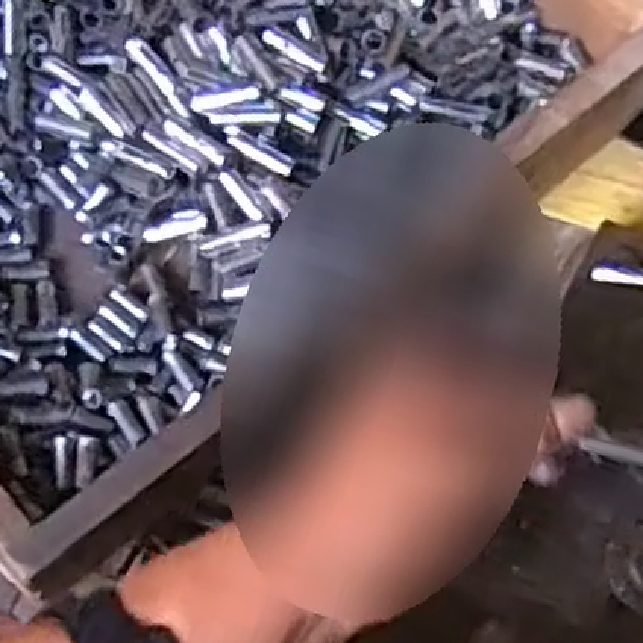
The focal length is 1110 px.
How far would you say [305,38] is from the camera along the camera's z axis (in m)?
0.602

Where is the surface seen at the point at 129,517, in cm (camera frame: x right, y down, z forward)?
(-8.3, 8.4, 48.0)

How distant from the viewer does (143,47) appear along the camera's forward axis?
596mm

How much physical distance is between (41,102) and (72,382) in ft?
0.539

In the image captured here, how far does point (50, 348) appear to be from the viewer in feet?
1.783

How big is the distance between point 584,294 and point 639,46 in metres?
0.132

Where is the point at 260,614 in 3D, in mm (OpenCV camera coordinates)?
(-20, 94, 364)

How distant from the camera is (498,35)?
0.637 metres

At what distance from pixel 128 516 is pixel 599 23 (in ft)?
1.197

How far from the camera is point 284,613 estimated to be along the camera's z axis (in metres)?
0.369

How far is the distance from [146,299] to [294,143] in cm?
11.8

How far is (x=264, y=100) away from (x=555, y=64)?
0.174 metres

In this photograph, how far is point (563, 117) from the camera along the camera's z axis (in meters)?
0.554

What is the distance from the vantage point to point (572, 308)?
566 mm

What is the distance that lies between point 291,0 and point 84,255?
0.182 meters

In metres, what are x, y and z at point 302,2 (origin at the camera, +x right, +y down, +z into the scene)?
(-0.011, -0.177, 0.605)

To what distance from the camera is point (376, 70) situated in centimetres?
61.6

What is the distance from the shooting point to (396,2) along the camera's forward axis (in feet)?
2.039
